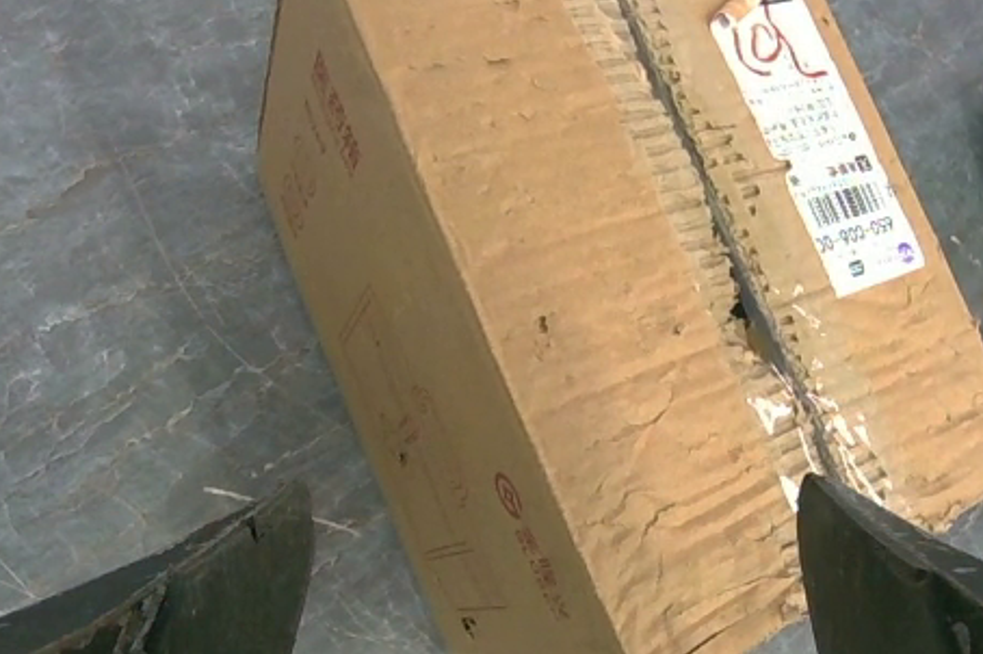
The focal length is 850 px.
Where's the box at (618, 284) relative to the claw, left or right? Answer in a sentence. Relative to the end effector, the box at (618, 284) falls on the right.
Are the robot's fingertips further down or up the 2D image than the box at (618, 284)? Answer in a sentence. In the 2D image, the robot's fingertips appear further down.
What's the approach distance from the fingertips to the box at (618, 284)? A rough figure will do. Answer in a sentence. The remaining forward travel before the fingers are even with the box at (618, 284) is 105 millimetres.
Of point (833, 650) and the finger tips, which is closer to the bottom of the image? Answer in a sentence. Point (833, 650) is nearer the bottom of the image than the finger tips.
